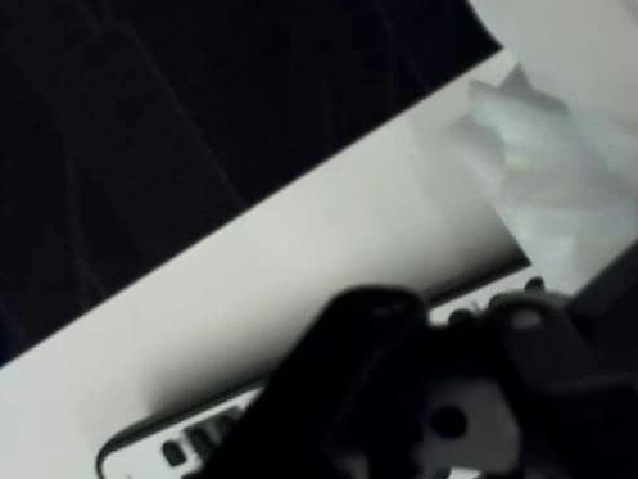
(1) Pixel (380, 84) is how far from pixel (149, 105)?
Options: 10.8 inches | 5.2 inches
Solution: 10.8 inches
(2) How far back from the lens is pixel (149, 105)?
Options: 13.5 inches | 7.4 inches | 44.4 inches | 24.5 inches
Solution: 44.4 inches
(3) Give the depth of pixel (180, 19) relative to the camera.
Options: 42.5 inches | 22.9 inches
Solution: 42.5 inches
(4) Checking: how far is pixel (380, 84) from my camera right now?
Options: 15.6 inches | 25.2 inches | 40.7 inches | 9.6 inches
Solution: 40.7 inches
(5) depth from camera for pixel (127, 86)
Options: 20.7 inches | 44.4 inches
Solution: 44.4 inches
